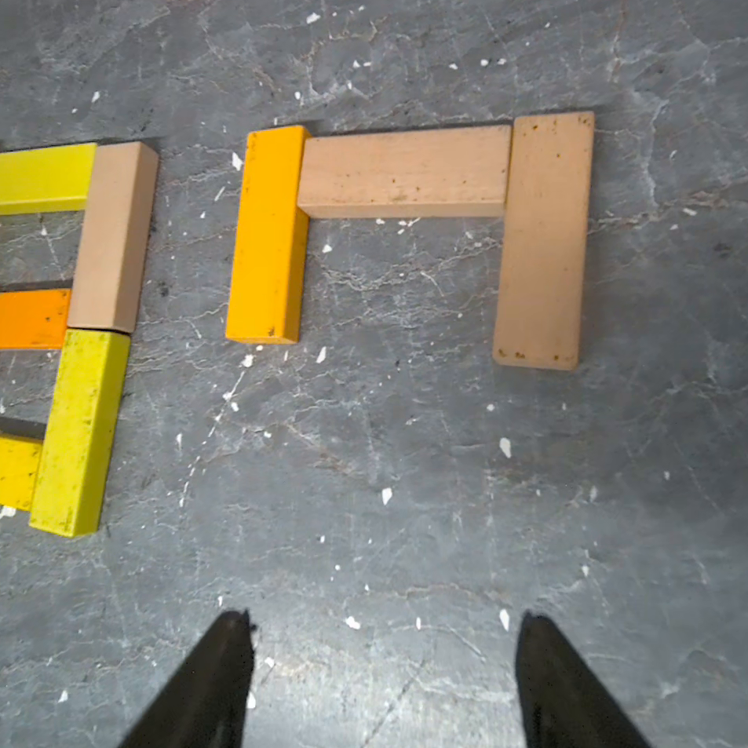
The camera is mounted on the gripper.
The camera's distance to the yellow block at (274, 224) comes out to 23.3 centimeters.
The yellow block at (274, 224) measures 3.2 centimeters across.
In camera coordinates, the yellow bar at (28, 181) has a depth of 29.0 centimeters.
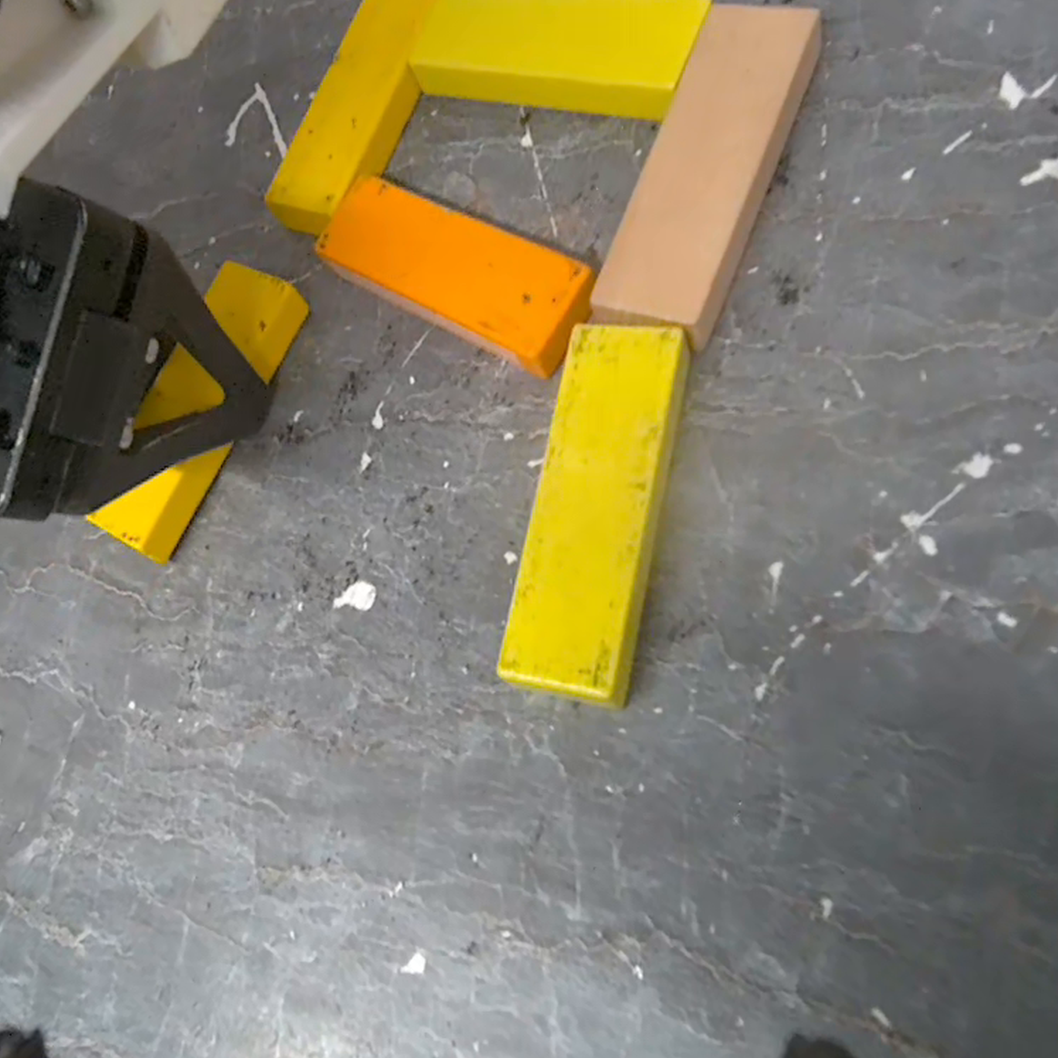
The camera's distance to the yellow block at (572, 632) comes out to 22.6 centimeters.
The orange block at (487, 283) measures 3.0 centimeters across.
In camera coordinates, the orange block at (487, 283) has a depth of 26.8 centimeters.
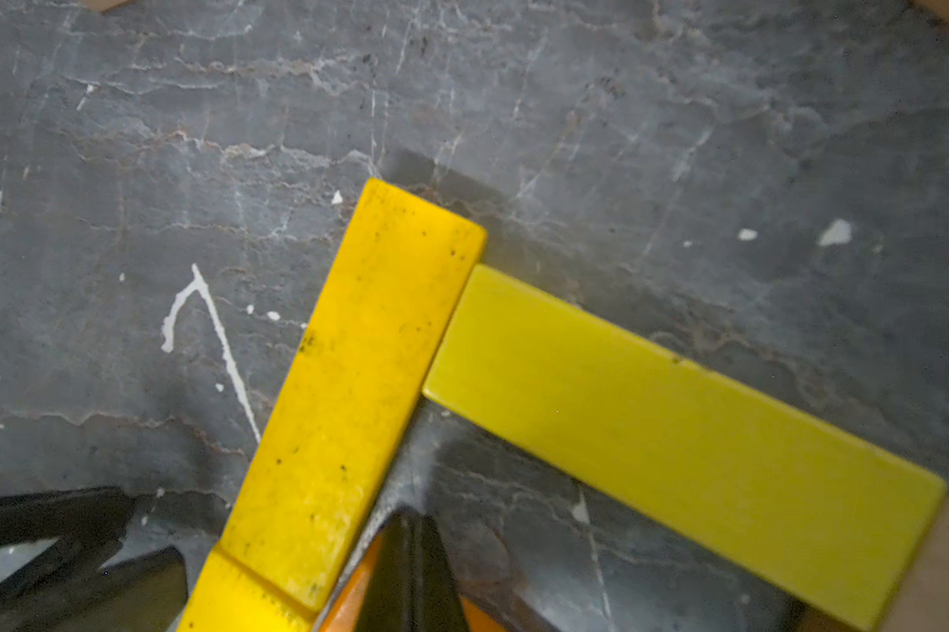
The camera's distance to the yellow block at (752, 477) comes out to 7.9 centimeters.
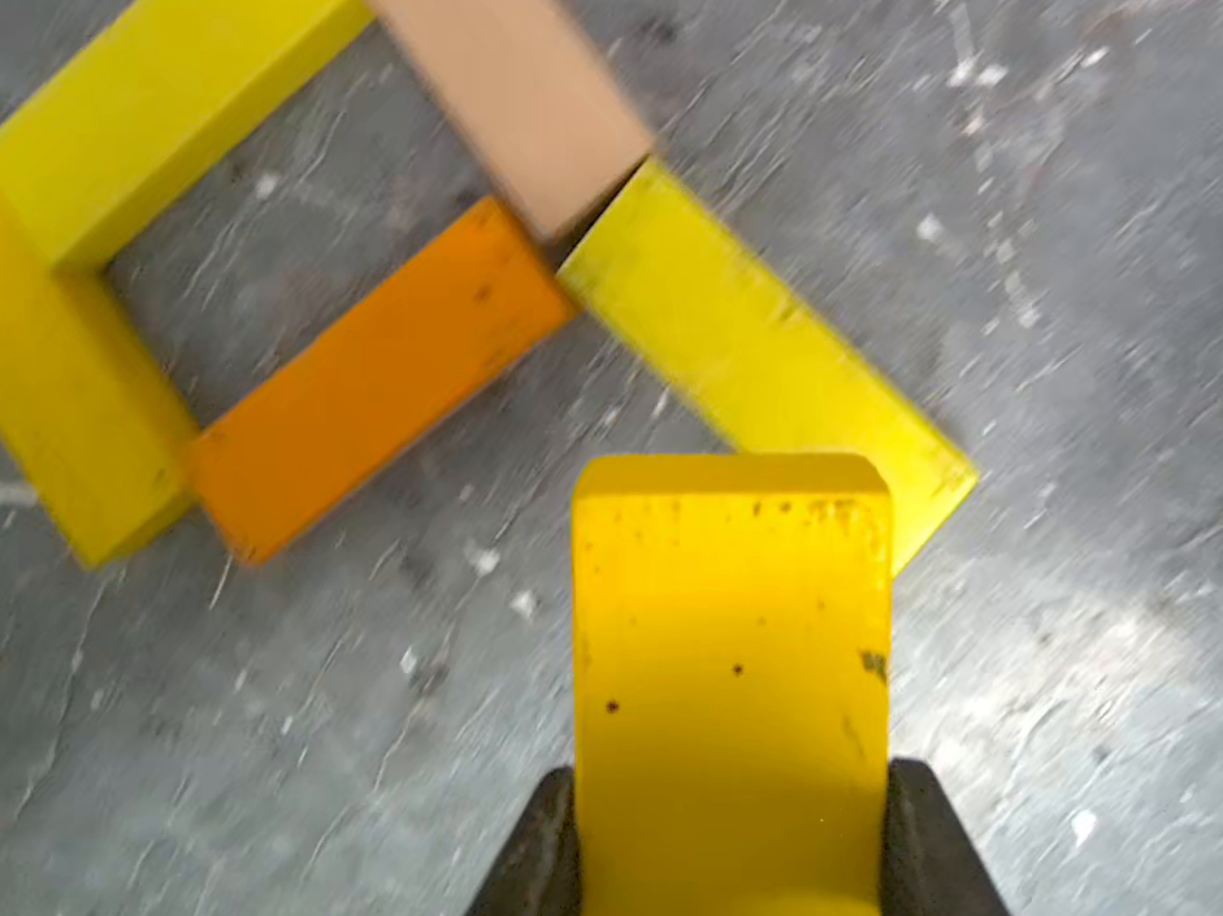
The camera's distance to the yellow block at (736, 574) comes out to 7.2 centimeters.
